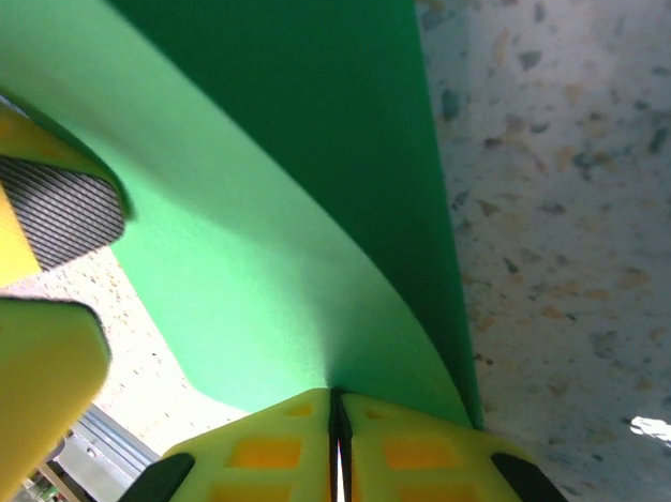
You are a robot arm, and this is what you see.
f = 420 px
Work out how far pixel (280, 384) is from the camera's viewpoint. About 10.4 cm.
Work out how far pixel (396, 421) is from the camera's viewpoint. About 7.2 cm.
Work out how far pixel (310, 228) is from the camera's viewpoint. About 6.8 cm.
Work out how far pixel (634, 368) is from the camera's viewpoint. About 5.0 cm.
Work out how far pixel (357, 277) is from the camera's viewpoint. About 6.8 cm.
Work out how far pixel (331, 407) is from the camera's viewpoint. About 7.8 cm.
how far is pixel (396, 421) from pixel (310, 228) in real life About 3.6 cm.
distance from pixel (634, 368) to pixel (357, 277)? About 3.8 cm.
